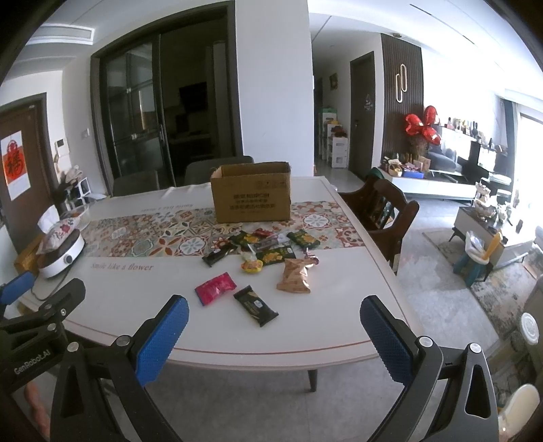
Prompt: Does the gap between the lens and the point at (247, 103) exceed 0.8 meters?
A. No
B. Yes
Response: B

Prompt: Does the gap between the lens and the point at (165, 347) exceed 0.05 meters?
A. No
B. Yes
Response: B

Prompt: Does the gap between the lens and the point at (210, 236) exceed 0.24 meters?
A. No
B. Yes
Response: B

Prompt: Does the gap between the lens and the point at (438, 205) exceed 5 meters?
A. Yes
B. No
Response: B

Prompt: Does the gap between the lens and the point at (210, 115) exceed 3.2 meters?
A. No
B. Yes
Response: A

